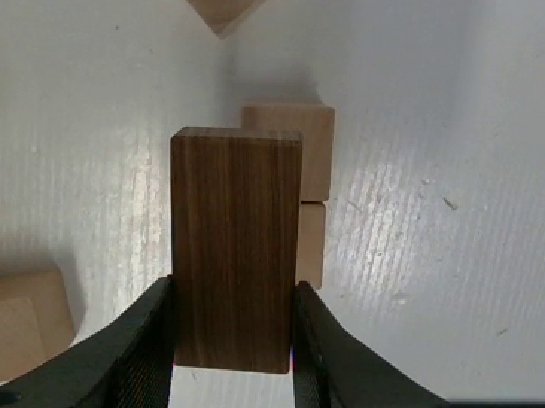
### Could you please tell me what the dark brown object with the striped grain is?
A dark wooden block

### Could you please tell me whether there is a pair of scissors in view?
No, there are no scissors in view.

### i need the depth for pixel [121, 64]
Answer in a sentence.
The depth at pixel [121, 64] is 8.1 inches.

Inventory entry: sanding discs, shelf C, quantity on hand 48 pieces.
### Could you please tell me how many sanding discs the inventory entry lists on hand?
The entry lists 48 pieces on hand.

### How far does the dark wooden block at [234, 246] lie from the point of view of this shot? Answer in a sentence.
The dark wooden block at [234, 246] is at a depth of 5.3 inches.

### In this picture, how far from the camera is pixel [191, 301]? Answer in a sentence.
Seen from the camera, pixel [191, 301] lies at a depth of 5.5 inches.

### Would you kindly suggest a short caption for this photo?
Gripper with a dark wooden block above paler ones

